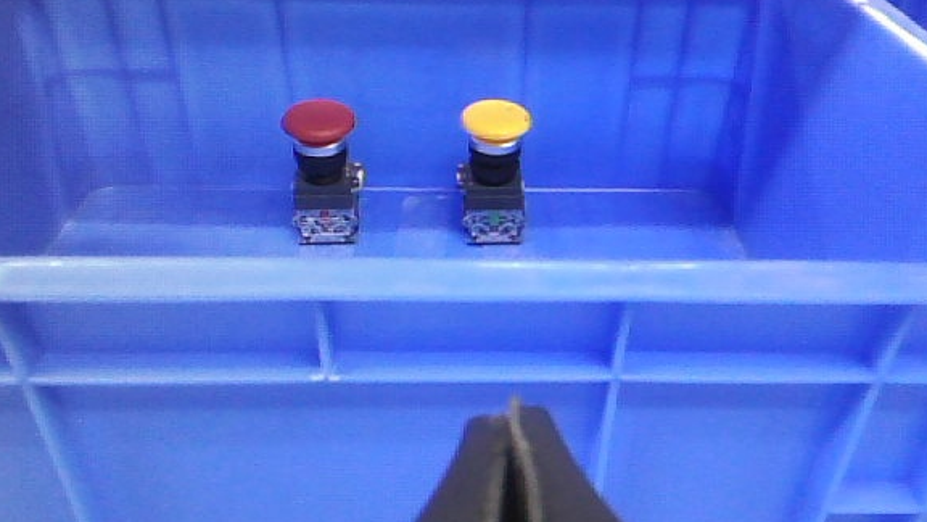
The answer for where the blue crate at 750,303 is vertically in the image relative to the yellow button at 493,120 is down.
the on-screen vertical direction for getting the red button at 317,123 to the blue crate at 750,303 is down
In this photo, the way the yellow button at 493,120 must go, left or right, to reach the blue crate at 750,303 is right.
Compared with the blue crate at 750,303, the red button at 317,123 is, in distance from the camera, farther.
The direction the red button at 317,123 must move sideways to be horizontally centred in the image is right.
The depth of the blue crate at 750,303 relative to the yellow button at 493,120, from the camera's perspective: closer.
